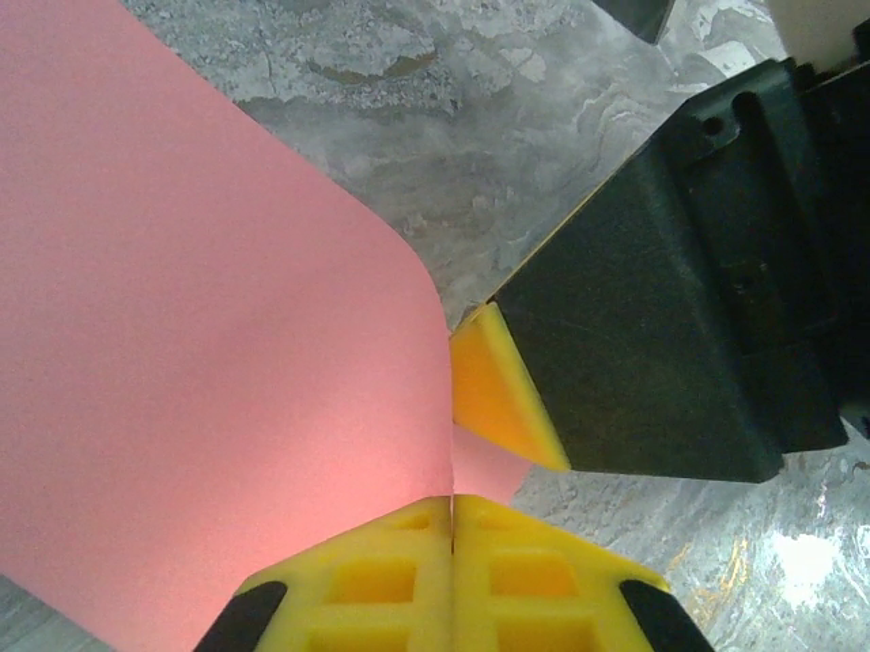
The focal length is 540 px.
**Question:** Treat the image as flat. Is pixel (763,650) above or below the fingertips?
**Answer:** below

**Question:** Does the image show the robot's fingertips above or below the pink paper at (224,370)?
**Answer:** below

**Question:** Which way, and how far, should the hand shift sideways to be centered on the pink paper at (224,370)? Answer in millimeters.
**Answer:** left by 50

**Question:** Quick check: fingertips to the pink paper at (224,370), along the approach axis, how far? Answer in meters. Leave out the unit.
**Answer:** 0.033

